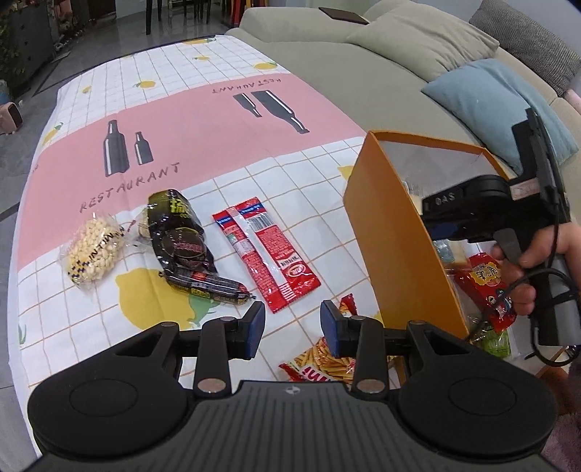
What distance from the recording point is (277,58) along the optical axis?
62.9 centimetres

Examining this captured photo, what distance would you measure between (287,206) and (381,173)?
130 mm

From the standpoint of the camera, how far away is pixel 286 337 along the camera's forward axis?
25.3cm

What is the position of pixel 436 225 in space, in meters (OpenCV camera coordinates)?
(0.132, -0.015, 0.222)

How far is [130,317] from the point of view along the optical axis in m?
0.235

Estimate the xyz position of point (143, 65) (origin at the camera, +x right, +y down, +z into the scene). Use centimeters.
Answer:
(-41.7, -49.6, 55.4)

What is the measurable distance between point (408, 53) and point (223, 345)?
94.1 centimetres

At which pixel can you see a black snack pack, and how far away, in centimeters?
[182,232], 25.7 centimeters

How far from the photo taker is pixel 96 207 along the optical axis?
0.977 ft

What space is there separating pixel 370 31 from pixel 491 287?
3.076 ft

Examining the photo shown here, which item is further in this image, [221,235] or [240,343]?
[221,235]

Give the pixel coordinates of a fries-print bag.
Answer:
[327, 363]

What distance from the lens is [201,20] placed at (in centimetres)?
229.0

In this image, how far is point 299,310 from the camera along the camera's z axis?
0.881 ft

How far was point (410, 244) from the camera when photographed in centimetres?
21.7

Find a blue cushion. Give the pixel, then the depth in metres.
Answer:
(490, 105), 0.463 metres

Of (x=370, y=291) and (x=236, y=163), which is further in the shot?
(x=236, y=163)

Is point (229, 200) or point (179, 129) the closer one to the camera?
point (229, 200)

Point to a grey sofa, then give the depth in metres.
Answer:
[363,65], 0.654 metres

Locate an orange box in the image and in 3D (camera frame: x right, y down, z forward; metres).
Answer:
(396,232), at (0.097, -0.009, 0.238)

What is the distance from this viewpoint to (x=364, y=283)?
294mm

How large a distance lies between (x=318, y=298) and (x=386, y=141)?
189mm

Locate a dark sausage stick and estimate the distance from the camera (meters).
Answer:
[207, 287], 0.246 meters
